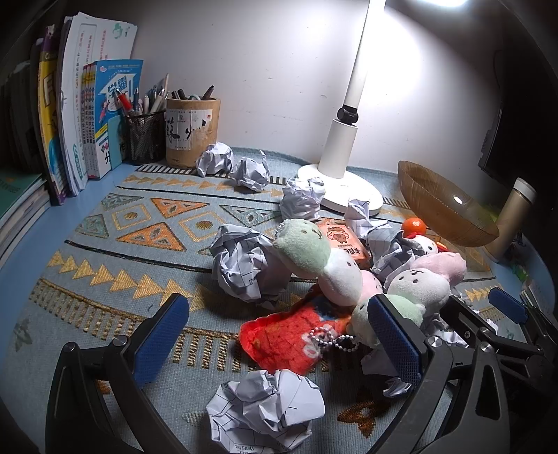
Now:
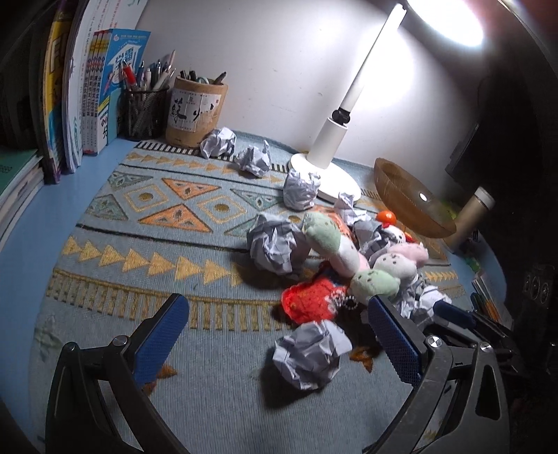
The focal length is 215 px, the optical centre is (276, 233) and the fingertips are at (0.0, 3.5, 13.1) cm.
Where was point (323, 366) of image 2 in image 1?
[272, 433]
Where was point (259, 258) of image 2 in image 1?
[219, 280]
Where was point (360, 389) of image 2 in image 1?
out of view
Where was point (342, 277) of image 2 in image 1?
[337, 307]
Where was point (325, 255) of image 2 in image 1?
[307, 275]
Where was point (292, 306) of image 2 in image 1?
[255, 344]
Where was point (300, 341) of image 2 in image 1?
[241, 394]
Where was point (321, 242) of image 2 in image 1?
[293, 257]
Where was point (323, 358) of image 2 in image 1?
[265, 425]
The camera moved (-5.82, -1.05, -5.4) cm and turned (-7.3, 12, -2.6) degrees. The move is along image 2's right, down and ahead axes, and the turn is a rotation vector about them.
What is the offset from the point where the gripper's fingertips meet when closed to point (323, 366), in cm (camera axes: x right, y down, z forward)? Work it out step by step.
Same point in image 1: (272, 433)
Lens distortion: too large to triangulate
Estimated depth ≈ 13.6 cm
Right of the camera ≈ 3.5 cm
Down from the camera ≈ 10.1 cm
From the fingertips = (right, down, depth) - fingertips = (3.5, 10.1, 13.6) - (0.0, 3.5, 13.1) = (3.5, 6.6, 0.5) cm
If I closed now, would that point be between the fingertips? no
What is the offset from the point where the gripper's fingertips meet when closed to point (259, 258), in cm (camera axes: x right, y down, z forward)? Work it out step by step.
Same point in image 1: (219, 280)
Lens distortion: small
Without the rotation = (219, 280) rotated by (7.3, -12, 2.6) degrees = (167, 251)
Shift in x = 167 - 259 = -92 px
Pixels from centre = 167 - 276 = -109 px
Depth = (focal length * move right - pixels from centre * move ahead) / shift = (215 * (-5.82) - (-109) * (-5.4)) / (-92) = (-1251.3 - 588.6) / (-92) = -1839.9 / (-92) = 20.0 cm
Right of the camera = (x - centre x) * depth / focal length = (259 - 276) * 20.0 / 215 = -1.6 cm
Down from the camera = (y - centre y) * depth / focal length = (258 - 233) * 20.0 / 215 = 2.3 cm
From the fingertips = (right, down, depth) - fingertips = (-1.6, 2.3, 20.0) - (0.0, 3.5, 13.1) = (-1.6, -1.2, 6.9) cm
If I closed now, would that point be between the fingertips? no
